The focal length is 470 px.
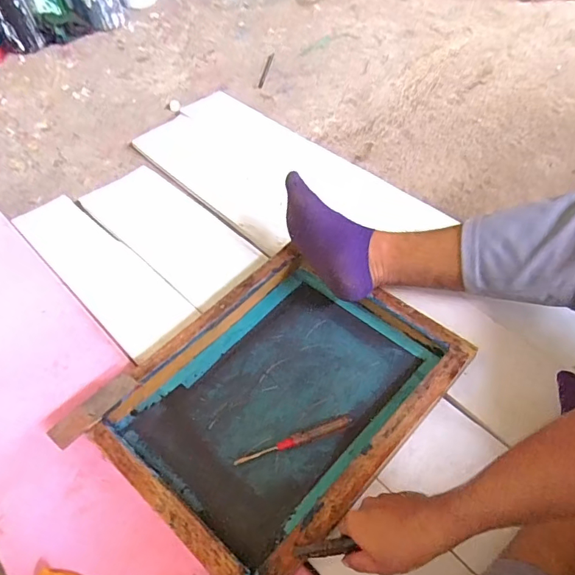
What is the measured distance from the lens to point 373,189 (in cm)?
94.4

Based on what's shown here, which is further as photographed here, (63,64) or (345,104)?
(63,64)

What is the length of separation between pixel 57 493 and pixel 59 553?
78mm

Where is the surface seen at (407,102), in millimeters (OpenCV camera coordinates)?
(267, -397, 1061)

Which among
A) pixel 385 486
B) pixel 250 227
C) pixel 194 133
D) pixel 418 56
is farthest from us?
pixel 418 56

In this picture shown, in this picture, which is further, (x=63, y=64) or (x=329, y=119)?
(x=63, y=64)

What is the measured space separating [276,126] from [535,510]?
0.89 metres

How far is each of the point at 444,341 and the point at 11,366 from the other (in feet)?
2.17

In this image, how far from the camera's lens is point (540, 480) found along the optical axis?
0.38m

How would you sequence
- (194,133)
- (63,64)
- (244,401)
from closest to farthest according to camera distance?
(244,401), (194,133), (63,64)

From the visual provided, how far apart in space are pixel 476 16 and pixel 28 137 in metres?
1.11

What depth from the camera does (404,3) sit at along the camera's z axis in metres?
1.32

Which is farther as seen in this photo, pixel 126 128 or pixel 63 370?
pixel 126 128

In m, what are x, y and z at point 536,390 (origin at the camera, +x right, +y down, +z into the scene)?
(0.353, 0.147, 0.624)

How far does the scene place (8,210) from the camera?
3.249 feet

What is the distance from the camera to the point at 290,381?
0.68 m

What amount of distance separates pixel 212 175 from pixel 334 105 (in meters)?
0.34

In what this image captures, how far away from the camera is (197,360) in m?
0.71

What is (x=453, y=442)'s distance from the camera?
1.949 ft

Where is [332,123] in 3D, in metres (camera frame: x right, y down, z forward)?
(0.104, -0.354, 1.072)

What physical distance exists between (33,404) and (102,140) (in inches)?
25.16

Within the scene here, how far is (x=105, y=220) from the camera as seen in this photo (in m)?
0.93

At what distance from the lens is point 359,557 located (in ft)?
1.55
